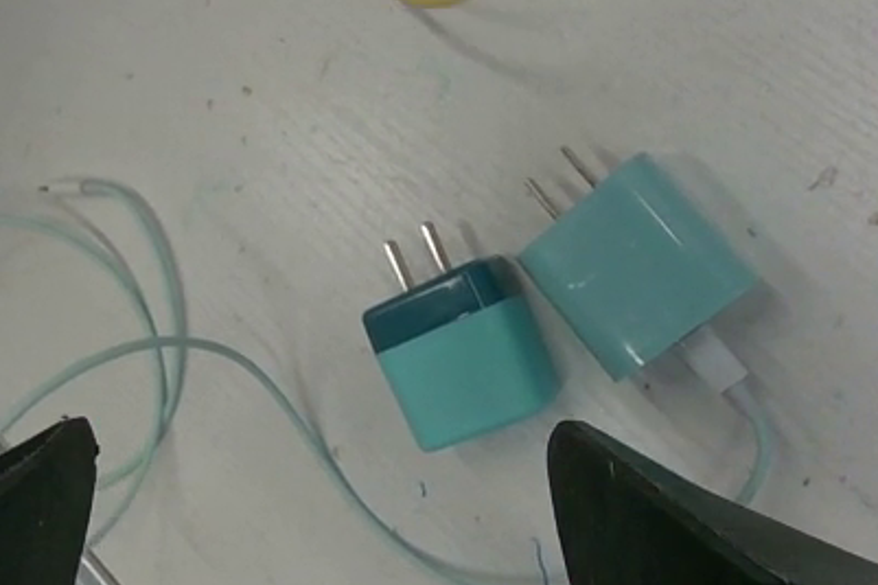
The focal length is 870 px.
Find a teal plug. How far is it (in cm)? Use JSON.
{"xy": [458, 345], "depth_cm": 23.4}
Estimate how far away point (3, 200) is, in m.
0.344
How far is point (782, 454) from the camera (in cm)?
22.4
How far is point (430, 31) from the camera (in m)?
0.252
